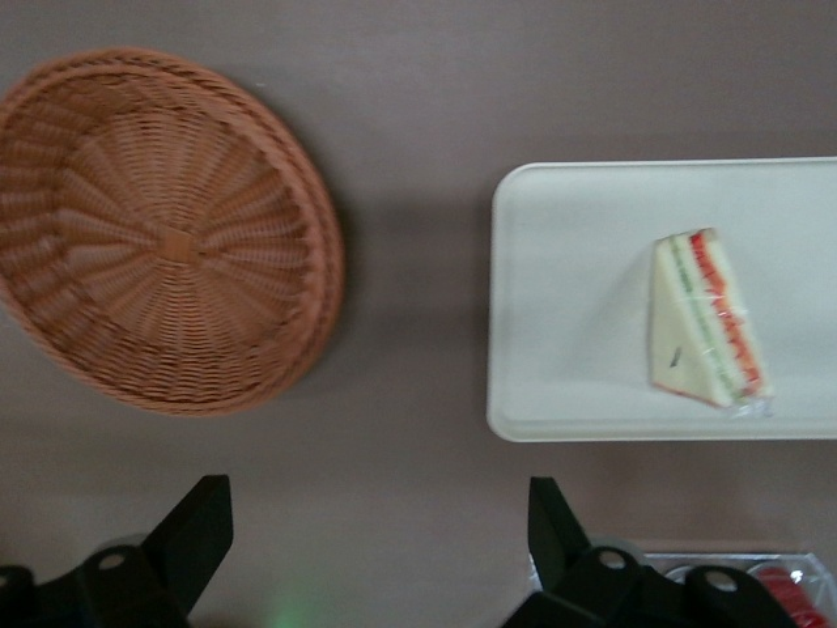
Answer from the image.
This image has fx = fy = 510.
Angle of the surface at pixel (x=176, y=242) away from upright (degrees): 87°
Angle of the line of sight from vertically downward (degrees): 22°
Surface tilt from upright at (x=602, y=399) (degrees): 90°
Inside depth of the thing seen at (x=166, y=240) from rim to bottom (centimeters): 4.8 cm
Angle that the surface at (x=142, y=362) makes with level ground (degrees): 54°
